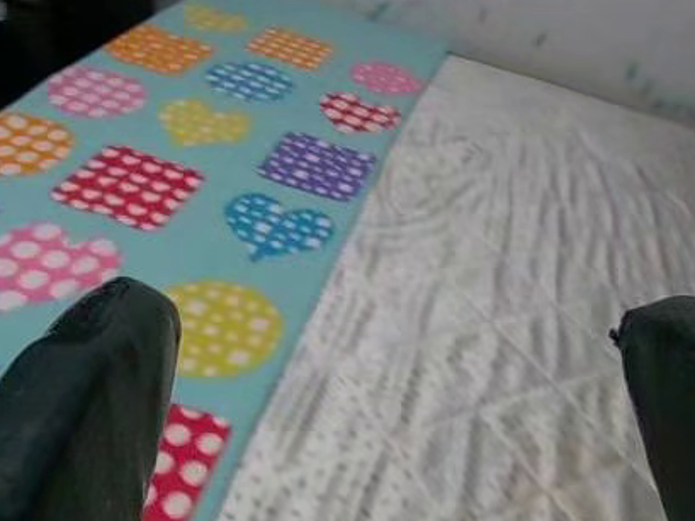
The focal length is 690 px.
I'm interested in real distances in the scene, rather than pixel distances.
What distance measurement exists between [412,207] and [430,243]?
0.234ft

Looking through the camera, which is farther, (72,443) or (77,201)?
(77,201)

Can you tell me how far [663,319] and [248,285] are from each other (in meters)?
0.60

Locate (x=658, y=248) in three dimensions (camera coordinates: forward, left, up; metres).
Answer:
(0.888, -0.394, 0.014)

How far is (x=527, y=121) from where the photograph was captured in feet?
3.69

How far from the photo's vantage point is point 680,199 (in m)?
1.02

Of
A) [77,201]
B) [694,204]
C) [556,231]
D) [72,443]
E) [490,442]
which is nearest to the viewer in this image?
[72,443]

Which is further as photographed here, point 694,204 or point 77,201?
point 694,204

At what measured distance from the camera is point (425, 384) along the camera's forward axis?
61.4cm

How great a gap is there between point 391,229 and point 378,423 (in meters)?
0.29

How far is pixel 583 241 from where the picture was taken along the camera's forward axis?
862mm

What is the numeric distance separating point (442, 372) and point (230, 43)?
70.4cm

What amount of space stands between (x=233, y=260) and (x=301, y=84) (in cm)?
43.8

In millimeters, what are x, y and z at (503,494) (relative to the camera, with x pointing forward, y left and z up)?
(533, -121, -182)

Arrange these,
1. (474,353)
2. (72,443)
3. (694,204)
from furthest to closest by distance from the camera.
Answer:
(694,204) → (474,353) → (72,443)

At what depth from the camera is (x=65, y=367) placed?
7.0cm

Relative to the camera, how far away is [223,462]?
508 mm

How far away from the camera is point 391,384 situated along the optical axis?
606 mm

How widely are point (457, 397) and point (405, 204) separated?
308 mm

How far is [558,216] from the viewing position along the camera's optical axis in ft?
2.95

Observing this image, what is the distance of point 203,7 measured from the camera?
3.906 feet

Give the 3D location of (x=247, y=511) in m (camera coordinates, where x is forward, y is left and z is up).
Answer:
(0.483, 0.070, -0.176)

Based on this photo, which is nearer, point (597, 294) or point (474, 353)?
point (474, 353)
